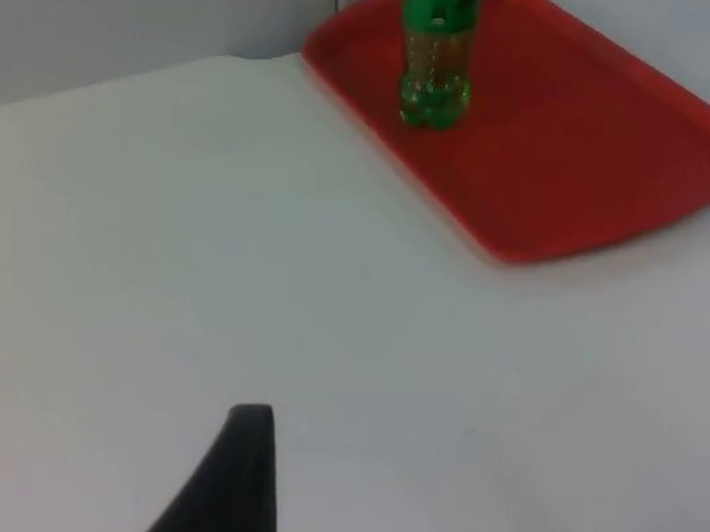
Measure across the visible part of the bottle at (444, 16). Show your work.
Real span ≈ 5.7 cm
Endpoints: (403, 14), (476, 18)
Span in pixels = √((476 − 403)² + (18 − 14)²) = 73 px
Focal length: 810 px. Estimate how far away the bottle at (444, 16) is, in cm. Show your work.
Depth = focal length × real span / span in pixels = 810 × 5.7 / 73 = 63.2 cm
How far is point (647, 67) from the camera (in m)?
0.727
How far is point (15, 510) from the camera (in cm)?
46.7
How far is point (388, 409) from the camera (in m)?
0.501
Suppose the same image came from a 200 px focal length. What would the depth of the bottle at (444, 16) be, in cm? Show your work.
Depth = focal length × real span / span in pixels = 200 × 5.7 / 73 = 15.6 cm
